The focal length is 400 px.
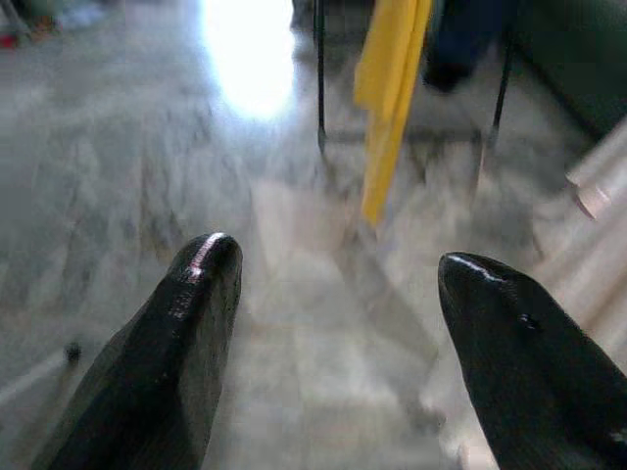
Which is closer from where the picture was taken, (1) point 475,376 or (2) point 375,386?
(1) point 475,376

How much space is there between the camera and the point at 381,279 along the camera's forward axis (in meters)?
0.944

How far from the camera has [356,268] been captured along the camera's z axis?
963 millimetres

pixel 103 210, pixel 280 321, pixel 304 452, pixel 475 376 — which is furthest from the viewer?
pixel 103 210

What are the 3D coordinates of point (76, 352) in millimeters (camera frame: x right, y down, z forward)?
(-500, 246, 821)

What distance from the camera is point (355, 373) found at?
2.645 ft

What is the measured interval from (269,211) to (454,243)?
49.5 cm

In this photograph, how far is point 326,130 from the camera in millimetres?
1311

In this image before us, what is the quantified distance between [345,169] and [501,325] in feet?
3.738

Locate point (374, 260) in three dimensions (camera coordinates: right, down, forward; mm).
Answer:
(148, 63, 978)

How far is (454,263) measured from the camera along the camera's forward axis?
0.096 meters

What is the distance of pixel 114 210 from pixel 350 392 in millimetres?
785

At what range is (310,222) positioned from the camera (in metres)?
1.053

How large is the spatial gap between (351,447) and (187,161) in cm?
91.3

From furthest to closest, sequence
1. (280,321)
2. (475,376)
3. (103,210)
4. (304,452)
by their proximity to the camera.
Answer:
(103,210) → (280,321) → (304,452) → (475,376)

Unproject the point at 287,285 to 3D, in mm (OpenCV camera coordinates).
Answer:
(-65, 118, 933)

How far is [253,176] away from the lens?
45.87 inches

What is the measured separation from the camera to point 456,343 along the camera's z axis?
9.5cm

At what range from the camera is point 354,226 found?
3.437 feet

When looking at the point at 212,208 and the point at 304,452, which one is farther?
the point at 212,208

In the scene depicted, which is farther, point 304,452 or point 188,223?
point 188,223

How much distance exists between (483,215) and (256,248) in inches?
24.41

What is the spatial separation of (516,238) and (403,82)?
637mm
